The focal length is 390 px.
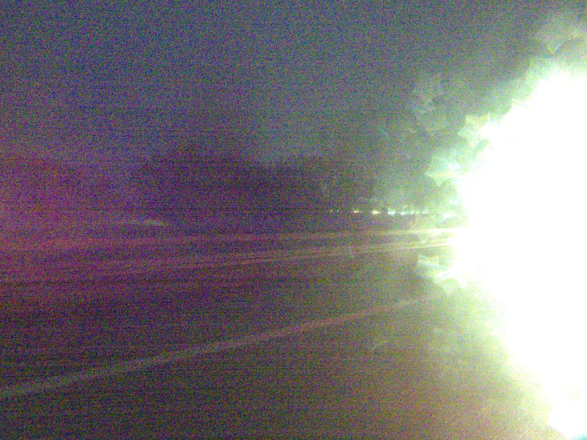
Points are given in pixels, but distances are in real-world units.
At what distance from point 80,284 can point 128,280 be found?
0.88 m

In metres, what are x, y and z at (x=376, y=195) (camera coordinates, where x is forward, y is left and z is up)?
(21.47, -4.63, 1.32)

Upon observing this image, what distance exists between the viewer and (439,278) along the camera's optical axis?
997cm

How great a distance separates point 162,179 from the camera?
1264 centimetres

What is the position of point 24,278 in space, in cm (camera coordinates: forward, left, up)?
(680, 467, -97)

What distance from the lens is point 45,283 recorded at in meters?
6.69

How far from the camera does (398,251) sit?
1374cm

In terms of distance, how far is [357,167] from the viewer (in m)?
22.1

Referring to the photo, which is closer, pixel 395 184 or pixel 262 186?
pixel 262 186

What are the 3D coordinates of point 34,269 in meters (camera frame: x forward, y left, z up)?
(6.69, 4.42, -0.81)

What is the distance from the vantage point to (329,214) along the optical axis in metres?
21.6

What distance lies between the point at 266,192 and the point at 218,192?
6.52 feet

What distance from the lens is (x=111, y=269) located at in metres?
7.67

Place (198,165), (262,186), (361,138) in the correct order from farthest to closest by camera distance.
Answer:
(361,138)
(262,186)
(198,165)

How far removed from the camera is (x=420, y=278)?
10.1 m

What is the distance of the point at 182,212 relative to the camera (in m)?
12.9

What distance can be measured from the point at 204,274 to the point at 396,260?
23.1 feet

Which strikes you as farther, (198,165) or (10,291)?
(198,165)

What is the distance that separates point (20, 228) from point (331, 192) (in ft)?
56.7

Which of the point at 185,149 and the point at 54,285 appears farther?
the point at 185,149

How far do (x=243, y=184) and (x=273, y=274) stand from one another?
3684 mm

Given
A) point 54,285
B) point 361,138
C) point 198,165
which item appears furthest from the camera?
point 361,138

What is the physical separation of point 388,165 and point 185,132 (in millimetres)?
13007
